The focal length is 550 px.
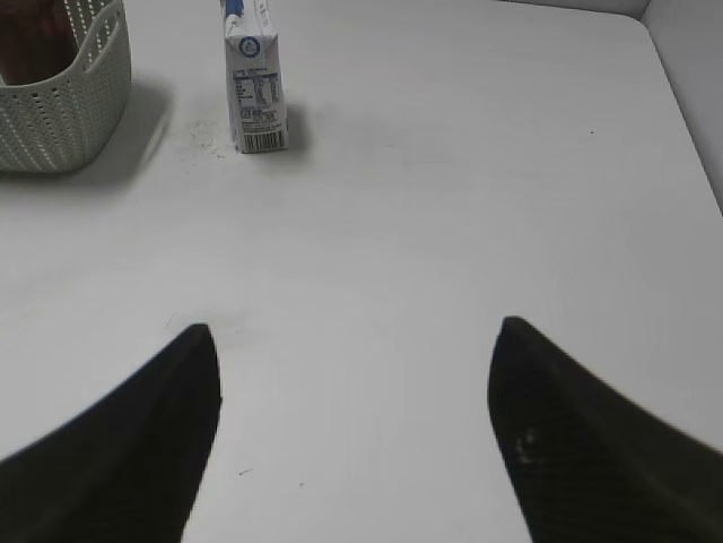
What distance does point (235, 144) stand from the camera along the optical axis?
0.47 m

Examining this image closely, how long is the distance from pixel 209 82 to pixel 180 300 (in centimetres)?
24.4

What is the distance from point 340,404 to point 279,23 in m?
0.43

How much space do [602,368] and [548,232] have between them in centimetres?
11.2

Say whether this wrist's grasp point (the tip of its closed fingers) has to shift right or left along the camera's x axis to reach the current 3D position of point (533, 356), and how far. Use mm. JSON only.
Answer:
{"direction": "right", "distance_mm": 31}

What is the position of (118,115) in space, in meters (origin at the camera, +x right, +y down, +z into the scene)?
(-0.204, -0.112, 0.464)

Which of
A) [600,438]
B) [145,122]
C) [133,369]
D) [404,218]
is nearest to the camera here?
[600,438]

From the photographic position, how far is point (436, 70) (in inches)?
21.52

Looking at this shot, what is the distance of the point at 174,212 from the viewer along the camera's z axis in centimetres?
41.9

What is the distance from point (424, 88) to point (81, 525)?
19.97 inches

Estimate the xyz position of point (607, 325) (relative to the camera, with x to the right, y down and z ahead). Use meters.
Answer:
(0.162, 0.050, 0.372)

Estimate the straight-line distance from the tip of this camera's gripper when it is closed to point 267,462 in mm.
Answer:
213

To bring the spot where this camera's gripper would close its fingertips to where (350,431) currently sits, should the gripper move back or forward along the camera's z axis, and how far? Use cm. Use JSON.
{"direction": "forward", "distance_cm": 19.8}

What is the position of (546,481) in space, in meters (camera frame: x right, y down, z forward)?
(0.030, 0.038, 0.093)

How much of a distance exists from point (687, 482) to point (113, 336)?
347 millimetres

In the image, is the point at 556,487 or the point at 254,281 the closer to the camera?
the point at 556,487

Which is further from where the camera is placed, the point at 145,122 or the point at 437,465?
the point at 145,122

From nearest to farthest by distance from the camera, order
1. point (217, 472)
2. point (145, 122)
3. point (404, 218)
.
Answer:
point (217, 472)
point (404, 218)
point (145, 122)

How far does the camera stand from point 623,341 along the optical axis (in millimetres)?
365

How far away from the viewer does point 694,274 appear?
0.40 metres

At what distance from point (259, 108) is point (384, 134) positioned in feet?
0.37

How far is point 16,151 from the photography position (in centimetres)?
40.0

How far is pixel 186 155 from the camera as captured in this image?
1.500 feet

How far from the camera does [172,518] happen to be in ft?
0.31

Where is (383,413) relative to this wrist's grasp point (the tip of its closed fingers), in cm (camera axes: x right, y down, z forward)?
(1.3, 7.0, 20.6)

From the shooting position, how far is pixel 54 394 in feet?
1.07
